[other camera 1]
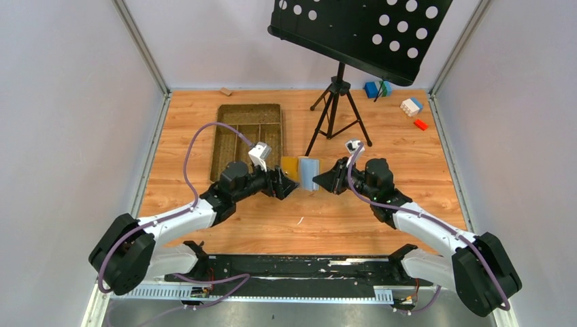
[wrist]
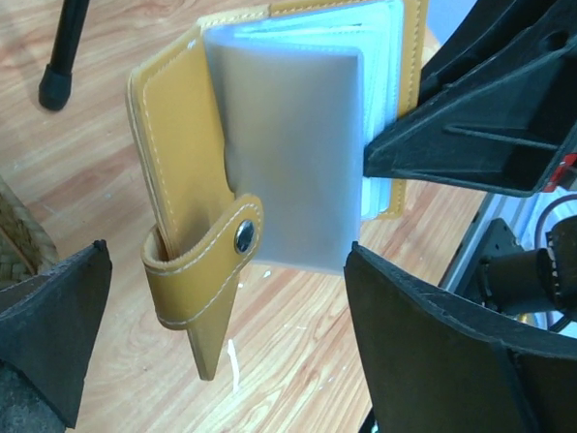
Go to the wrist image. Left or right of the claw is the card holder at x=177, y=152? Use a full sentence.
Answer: To center on the card holder at x=177, y=152, the arm must translate left.
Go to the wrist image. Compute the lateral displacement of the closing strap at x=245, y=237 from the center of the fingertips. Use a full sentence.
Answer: The lateral shift required before the jaws line up with the closing strap at x=245, y=237 is 0.005 m right.
